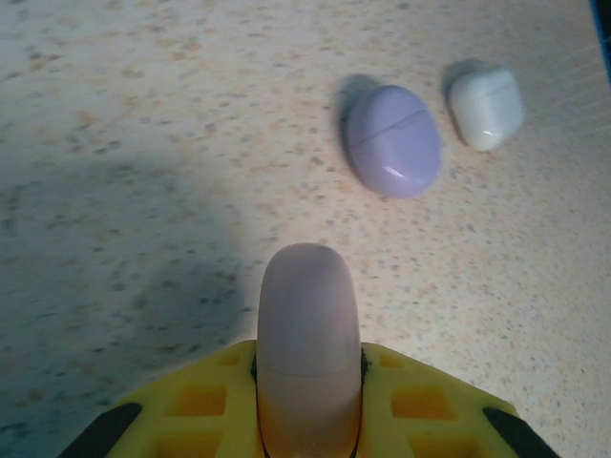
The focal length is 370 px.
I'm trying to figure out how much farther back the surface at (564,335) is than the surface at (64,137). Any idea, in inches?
6.6

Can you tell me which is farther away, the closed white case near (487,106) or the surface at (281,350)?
closed white case near (487,106)

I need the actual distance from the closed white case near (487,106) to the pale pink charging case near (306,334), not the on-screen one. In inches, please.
7.5

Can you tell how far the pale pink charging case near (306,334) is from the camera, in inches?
2.5

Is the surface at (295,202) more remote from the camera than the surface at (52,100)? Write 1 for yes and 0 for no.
1

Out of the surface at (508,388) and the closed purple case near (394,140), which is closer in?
closed purple case near (394,140)

